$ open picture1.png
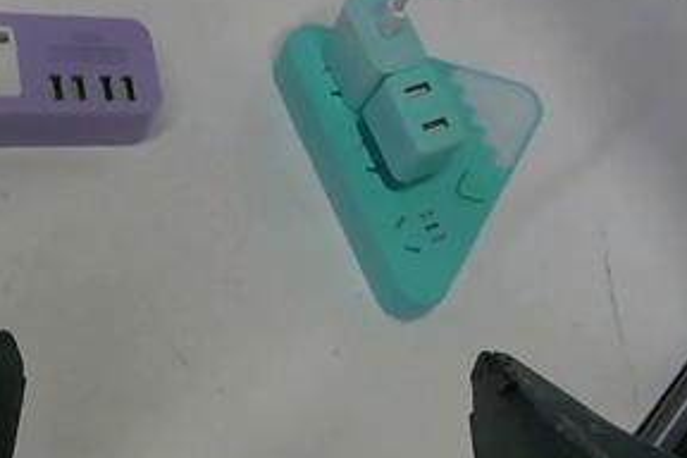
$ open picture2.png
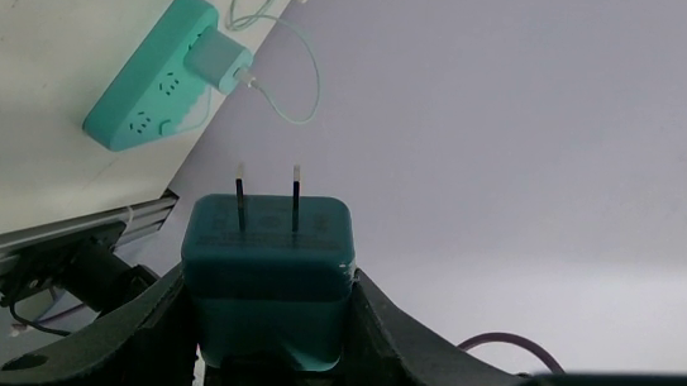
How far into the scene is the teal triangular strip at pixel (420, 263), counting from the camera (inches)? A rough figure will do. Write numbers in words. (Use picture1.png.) Seventeen inches.
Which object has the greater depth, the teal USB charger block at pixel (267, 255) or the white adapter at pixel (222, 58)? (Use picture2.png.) The white adapter.
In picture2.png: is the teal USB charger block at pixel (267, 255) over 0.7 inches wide Yep.
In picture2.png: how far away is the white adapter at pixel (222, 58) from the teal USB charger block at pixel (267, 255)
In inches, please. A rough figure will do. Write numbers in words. Thirteen inches.
